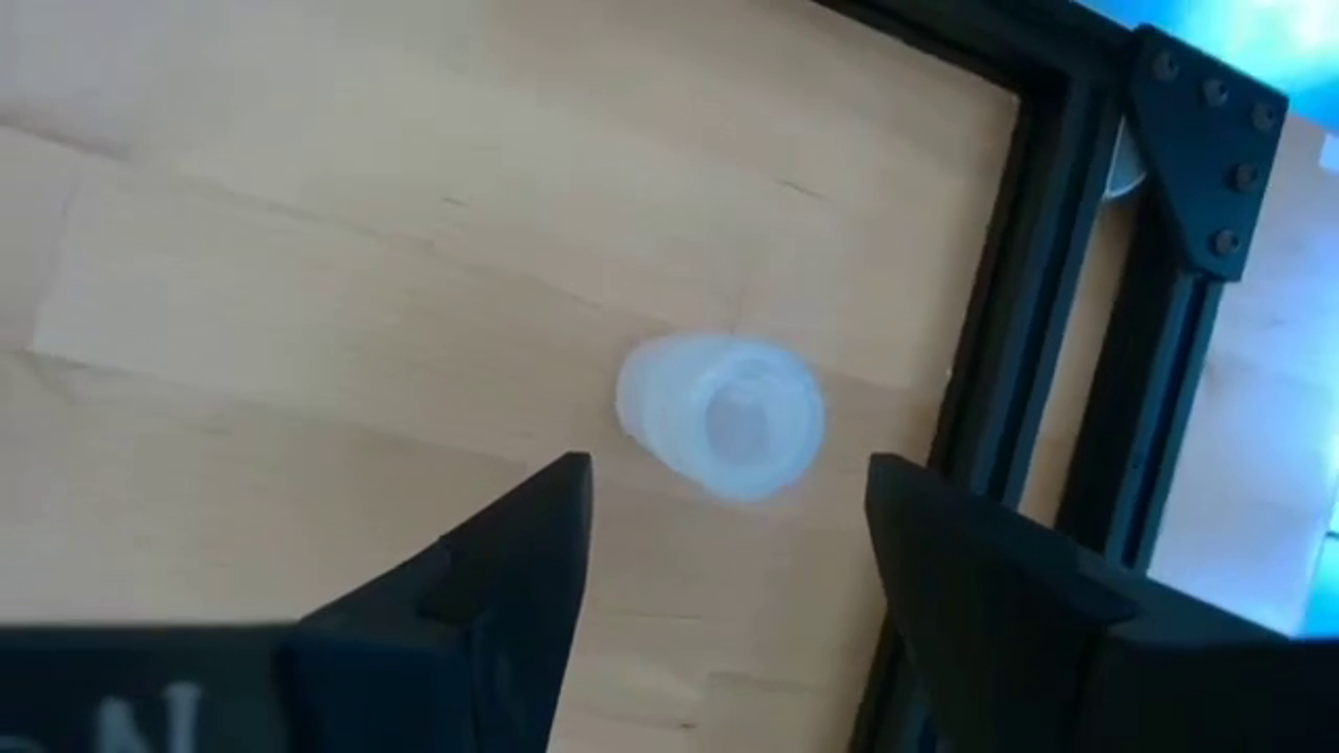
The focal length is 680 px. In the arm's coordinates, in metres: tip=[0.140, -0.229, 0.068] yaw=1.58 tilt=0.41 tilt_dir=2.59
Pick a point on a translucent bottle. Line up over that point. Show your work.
Translucent bottle: at (718, 394)
Where the gripper would land: (691, 470)
Error right in the image ~ 0.005 m
Error up in the image ~ 0.016 m
Image right, in the arm's axes = (cos(yaw), sin(yaw)) = (cos(1.58), sin(1.58)) = (-0.009, 1.000)
Image up, in the arm's axes = (-sin(yaw), cos(yaw)) = (-1.000, -0.009)
Move = error right * image right + error up * image up = 0.005 * (-0.009, 1.000) + 0.016 * (-1.000, -0.009) = (-0.016, 0.005) m
Target = tip + move = (0.140, -0.229) + (-0.016, 0.005) = (0.124, -0.224) m
Distance to move = sqrt((-0.016)**2 + 0.005**2) = 0.017 m
Already lined up (within 0.02 m)? 0.017 < 0.02, so yes
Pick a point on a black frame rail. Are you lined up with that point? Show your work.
Black frame rail: at (1091, 72)
Where the gripper would land: (691, 470)
Error right in the image ~ 0.134 m
Error up in the image ~ 0.109 m
Image right, in the arm's axes = (cos(yaw), sin(yaw)) = (cos(1.58), sin(1.58)) = (-0.009, 1.000)
Image up, in the arm's axes = (-sin(yaw), cos(yaw)) = (-1.000, -0.009)
Move = error right * image right + error up * image up = 0.134 * (-0.009, 1.000) + 0.109 * (-1.000, -0.009) = (-0.110, 0.133) m
Target = tip + move = (0.140, -0.229) + (-0.110, 0.133) = (0.030, -0.096) m
Distance to move = sqrt((-0.110)**2 + 0.133**2) = 0.173 m
Lined up (within 0.02 m)? 0.173 >= 0.02, so no
